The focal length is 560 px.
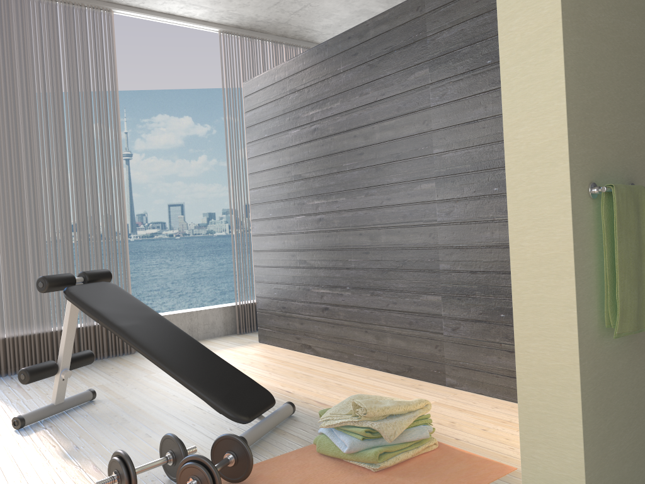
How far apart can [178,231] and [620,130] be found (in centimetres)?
3273

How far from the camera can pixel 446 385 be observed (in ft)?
9.97

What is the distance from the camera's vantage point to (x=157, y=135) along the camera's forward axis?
32.8 m

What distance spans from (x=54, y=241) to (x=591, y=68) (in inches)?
149

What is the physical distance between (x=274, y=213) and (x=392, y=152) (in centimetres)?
134

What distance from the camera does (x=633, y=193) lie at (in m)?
1.60

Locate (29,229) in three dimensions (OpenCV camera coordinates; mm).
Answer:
(-2109, -93, 4018)

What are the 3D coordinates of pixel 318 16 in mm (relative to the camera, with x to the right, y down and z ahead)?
(-36, -1972, 4878)

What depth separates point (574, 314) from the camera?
152cm

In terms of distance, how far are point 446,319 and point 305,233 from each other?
136cm

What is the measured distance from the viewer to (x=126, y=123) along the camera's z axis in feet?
107

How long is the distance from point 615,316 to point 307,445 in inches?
52.0

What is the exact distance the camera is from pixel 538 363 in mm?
1617

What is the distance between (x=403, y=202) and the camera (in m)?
3.22

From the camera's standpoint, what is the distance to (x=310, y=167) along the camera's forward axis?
3910 mm

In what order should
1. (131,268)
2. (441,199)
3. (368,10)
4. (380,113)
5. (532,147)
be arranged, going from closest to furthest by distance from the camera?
(532,147) < (441,199) < (380,113) < (368,10) < (131,268)

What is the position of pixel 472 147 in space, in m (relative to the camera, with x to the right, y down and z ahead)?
(0.76, -0.48, 2.82)

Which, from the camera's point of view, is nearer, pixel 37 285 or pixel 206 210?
pixel 37 285

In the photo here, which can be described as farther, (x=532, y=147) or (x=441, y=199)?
(x=441, y=199)

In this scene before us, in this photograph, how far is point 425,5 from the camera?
9.86 ft

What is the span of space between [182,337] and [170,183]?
31.5 m

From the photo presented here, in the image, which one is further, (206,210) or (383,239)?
(206,210)

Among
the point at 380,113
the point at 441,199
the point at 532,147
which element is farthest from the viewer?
the point at 380,113
